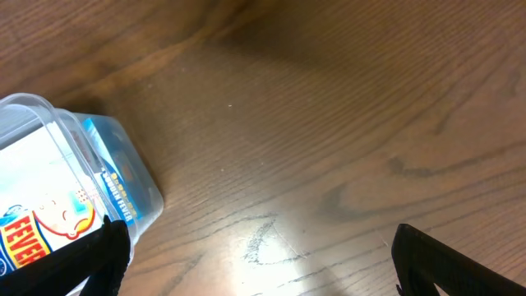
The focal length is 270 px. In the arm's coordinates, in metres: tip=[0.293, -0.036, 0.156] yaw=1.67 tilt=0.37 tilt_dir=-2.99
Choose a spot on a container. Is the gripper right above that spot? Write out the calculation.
Container: pixel (64, 202)
Where the gripper would land: (264, 173)
Gap right in the image ≈ -0.175 m
Gap up in the image ≈ -0.023 m
Image right, in the arm's axes = (cos(yaw), sin(yaw)) = (cos(1.67), sin(1.67)) = (-0.099, 0.995)
Image up, in the arm's axes = (-sin(yaw), cos(yaw)) = (-0.995, -0.099)
Move = gap right × image right + gap up × image up = -0.175 × (-0.099, 0.995) + (-0.023) × (-0.995, -0.099) = (0.040, -0.172) m
Target = tip + move = (0.293, -0.036) + (0.040, -0.172) = (0.333, -0.208) m
Distance to move = √(0.040² + (-0.172)²) = 0.177 m
Lined up (within 0.02 m)? 0.177 ≥ 0.02, so no
